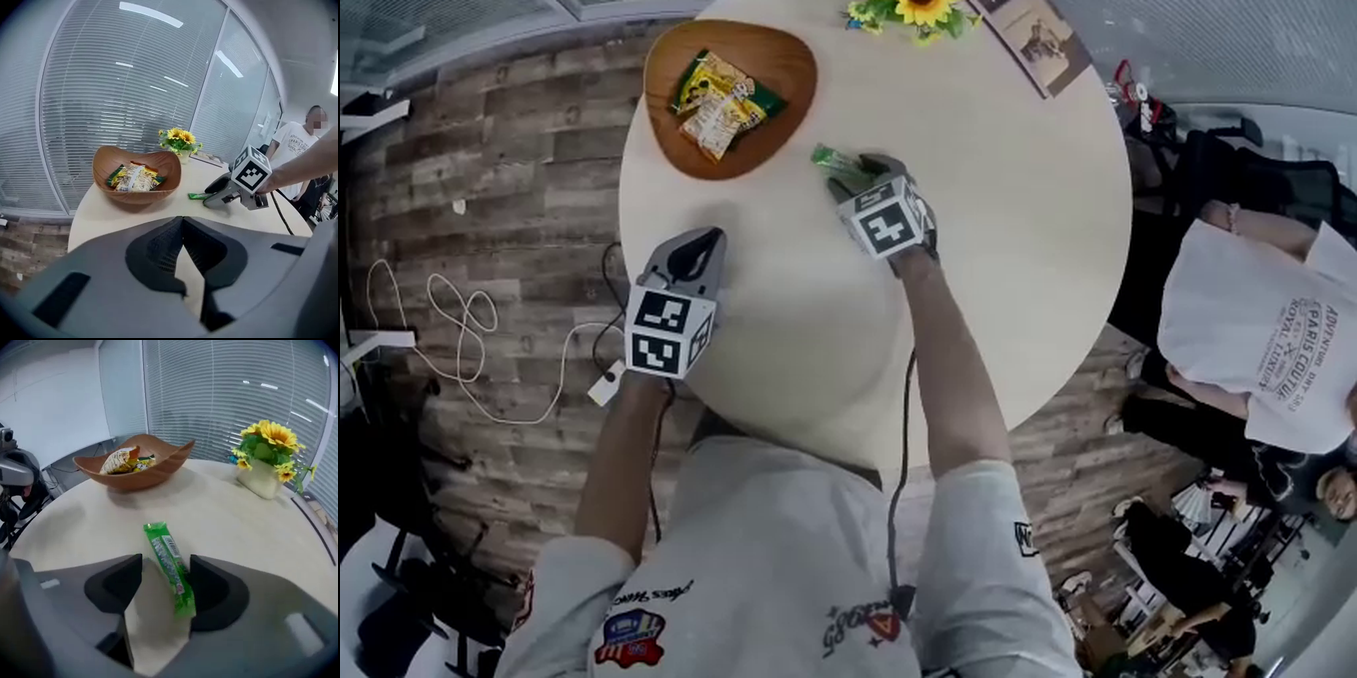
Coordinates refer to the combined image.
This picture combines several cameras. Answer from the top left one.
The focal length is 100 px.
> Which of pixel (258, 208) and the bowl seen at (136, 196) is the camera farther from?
pixel (258, 208)
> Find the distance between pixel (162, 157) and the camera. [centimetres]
34.8cm
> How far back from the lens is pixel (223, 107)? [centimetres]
78.9cm
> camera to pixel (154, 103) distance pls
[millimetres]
603mm
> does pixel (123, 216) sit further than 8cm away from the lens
yep
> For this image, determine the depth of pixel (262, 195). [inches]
7.8in
